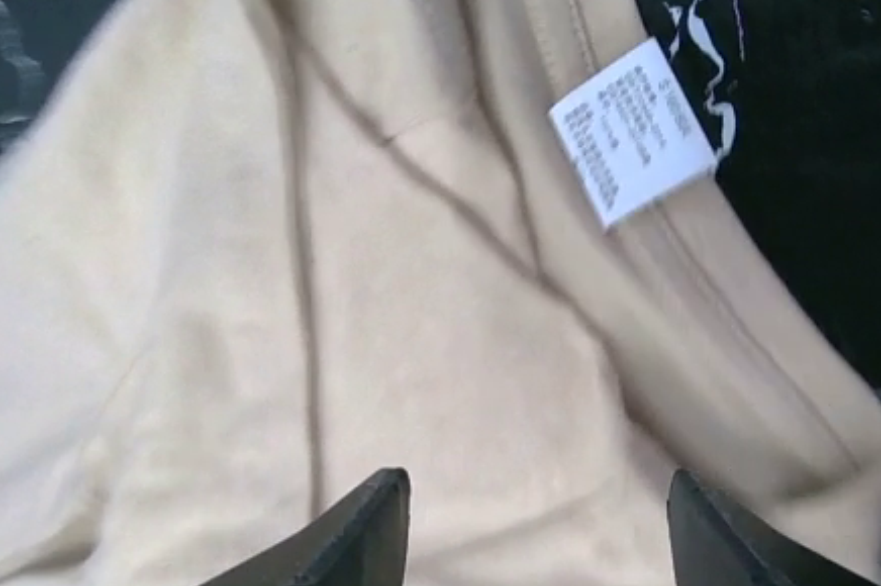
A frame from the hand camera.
[request] For someone standing in front of the camera and facing it, is the tan cloth near column 287, row 253 to their right or left? Return JSON.
[reply] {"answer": "right"}
[request] Viewed in portrait after an anticlockwise quarter-turn, does the tan cloth near column 287, row 253 lie toward the bottom or top? Return JSON.
[reply] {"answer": "bottom"}
